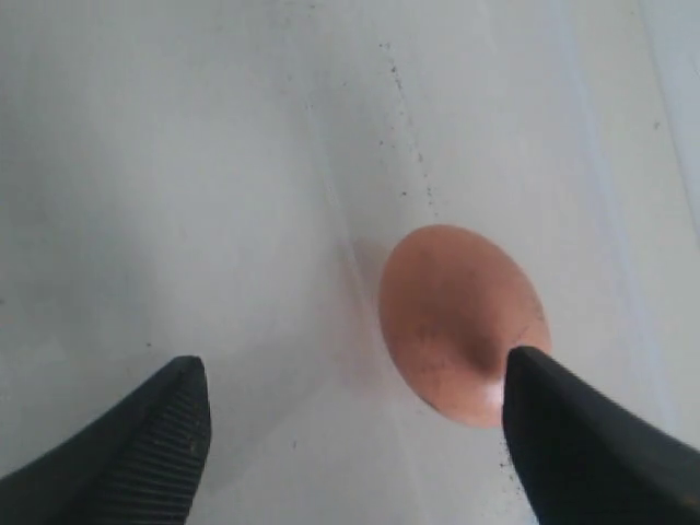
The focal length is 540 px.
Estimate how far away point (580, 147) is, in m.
0.248
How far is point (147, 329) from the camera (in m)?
0.139
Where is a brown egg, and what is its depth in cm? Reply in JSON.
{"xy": [457, 305], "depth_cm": 12.6}
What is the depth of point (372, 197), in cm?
18.1
